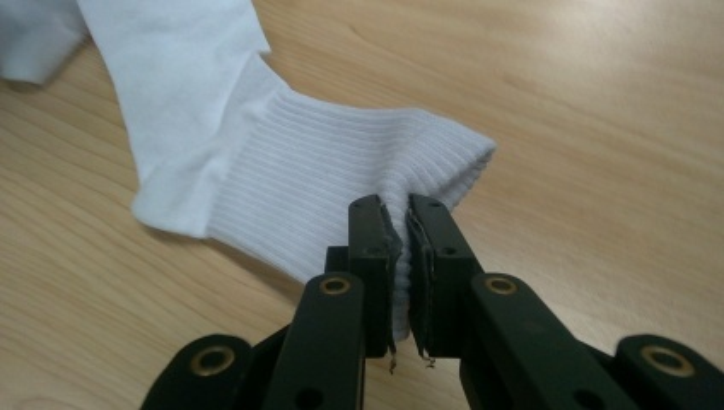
The vector from the surface at (x=94, y=316) to the surface at (x=535, y=183) has a length of 20.0cm.
Relative to the camera, the surface at (x=173, y=158) sits at a depth of 18.2cm.
The camera is separated from the surface at (x=451, y=313) by 7.7cm.
